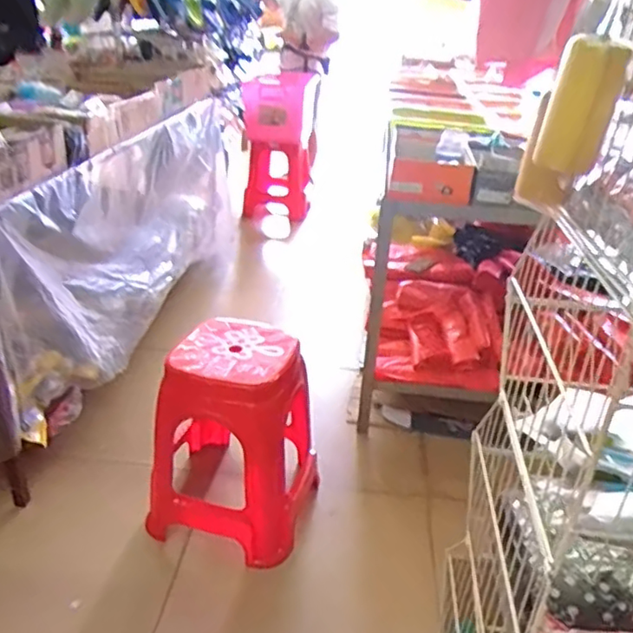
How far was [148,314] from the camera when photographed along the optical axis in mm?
2331

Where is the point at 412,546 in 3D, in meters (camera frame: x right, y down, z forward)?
(0.243, 0.584, 1.520)

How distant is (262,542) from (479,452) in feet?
2.077

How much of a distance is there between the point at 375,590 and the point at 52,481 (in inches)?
36.60

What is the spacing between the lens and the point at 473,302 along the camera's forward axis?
2.027 meters

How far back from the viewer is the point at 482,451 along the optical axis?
3.334 feet

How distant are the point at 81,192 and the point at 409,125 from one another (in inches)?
40.27

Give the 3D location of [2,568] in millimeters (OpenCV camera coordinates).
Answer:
(-736, 590, 1403)

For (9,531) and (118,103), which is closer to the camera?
(9,531)

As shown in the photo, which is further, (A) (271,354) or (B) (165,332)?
(B) (165,332)

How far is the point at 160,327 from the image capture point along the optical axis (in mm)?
2489

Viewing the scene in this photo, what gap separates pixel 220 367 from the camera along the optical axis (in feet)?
4.493

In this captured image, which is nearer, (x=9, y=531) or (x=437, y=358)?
(x=9, y=531)

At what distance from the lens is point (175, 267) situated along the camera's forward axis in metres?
2.393

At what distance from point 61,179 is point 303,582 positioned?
1198 mm

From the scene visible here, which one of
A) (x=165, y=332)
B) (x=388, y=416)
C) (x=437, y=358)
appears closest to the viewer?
(x=437, y=358)

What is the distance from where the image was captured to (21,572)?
1.401 meters

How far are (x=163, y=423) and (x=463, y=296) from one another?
1127mm

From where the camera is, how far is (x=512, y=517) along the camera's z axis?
96.9 centimetres

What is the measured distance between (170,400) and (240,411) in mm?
155

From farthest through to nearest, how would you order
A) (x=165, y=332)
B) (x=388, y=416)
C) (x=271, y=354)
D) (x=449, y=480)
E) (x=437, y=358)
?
1. (x=165, y=332)
2. (x=388, y=416)
3. (x=437, y=358)
4. (x=449, y=480)
5. (x=271, y=354)

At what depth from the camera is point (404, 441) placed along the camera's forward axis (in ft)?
6.048

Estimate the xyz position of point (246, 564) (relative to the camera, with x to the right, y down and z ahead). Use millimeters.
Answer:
(-167, 592, 1431)
